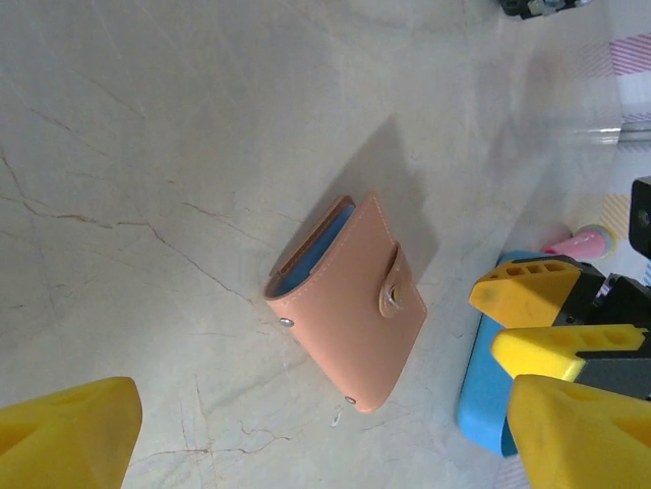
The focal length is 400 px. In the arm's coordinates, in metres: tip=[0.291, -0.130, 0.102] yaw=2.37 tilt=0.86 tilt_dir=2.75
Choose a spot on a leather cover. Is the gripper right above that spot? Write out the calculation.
Leather cover: pixel (358, 313)
Going straight down, the gripper lands at: (156, 316)
Gap right in the image ≈ 0.090 m
Gap up in the image ≈ -0.016 m
Image right, in the arm's axes = (cos(yaw), sin(yaw)) = (cos(2.37), sin(2.37)) = (-0.717, 0.697)
Image up, in the arm's axes = (-sin(yaw), cos(yaw)) = (-0.697, -0.717)
Move = gap right × image right + gap up × image up = 0.090 × (-0.717, 0.697) + (-0.016) × (-0.697, -0.717) = (-0.053, 0.074) m
New position = tip + move = (0.291, -0.130) + (-0.053, 0.074) = (0.238, -0.056) m
Distance to move = √((-0.053)² + 0.074²) = 0.091 m
Lined up (within 0.02 m)? 0.091 ≥ 0.02, so no
